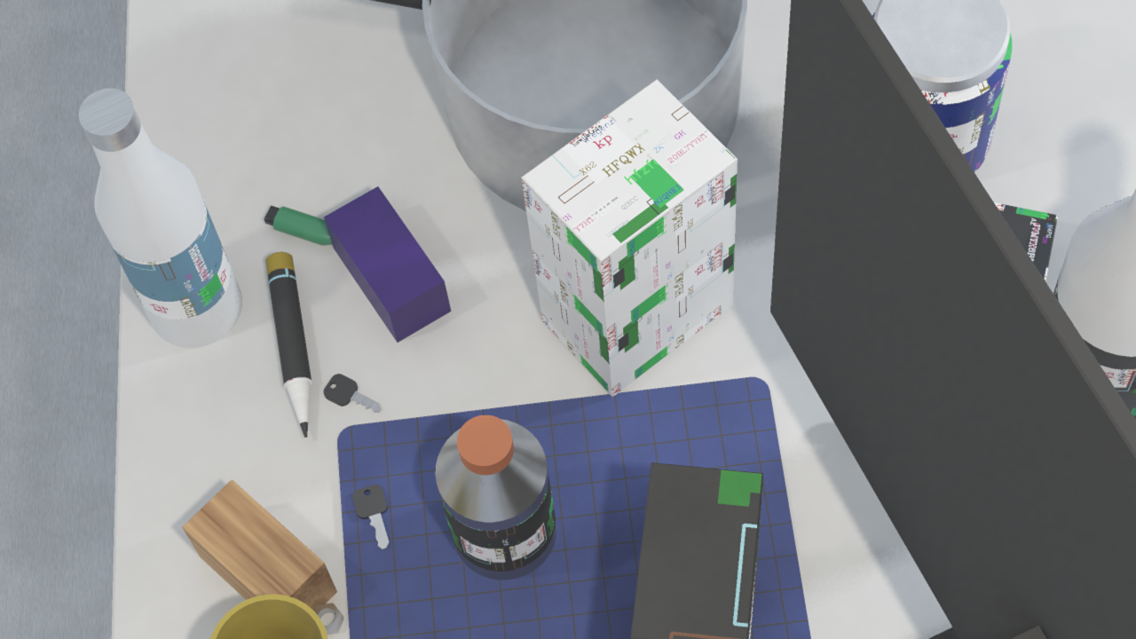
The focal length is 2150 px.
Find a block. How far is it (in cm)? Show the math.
Pixel: (388, 264)
Endpoints: (347, 203), (429, 324)
Size in pixels = √((429 - 347)² + (324 - 203)²) = 146 px
Real size ≈ 9.2 cm
Depth = focal length · real size / size in pixels = 2150 · 9.2 / 146 = 135.5 cm
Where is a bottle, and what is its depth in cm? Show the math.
Pixel: (497, 498)
Endpoints: (443, 506), (551, 488)
Size in pixels = √((551 - 443)² + (506 - 488)²) = 109 px
Real size ≈ 6.1 cm
Depth = focal length · real size / size in pixels = 2150 · 6.1 / 109 = 120.3 cm
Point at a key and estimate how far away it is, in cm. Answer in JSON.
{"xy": [373, 510], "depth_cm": 129.0}
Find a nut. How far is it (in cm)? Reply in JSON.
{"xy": [330, 610], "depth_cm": 126.3}
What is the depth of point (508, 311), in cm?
135.2
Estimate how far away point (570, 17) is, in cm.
144.4
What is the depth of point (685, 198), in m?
1.18
